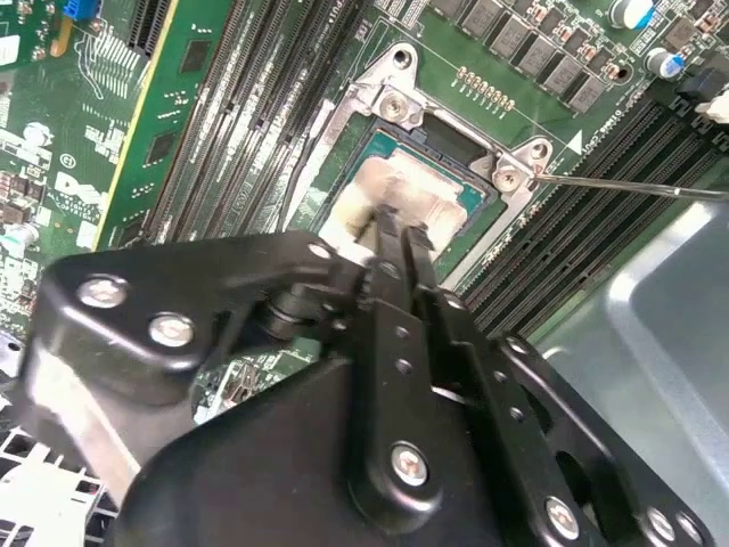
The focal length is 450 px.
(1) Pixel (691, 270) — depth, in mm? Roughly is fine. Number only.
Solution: 160
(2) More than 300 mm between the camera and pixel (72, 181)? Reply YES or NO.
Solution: NO.
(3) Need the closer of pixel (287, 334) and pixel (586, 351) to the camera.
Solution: pixel (287, 334)
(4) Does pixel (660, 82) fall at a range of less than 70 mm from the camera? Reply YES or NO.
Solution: NO.
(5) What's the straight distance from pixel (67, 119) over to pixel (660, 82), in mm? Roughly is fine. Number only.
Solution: 191
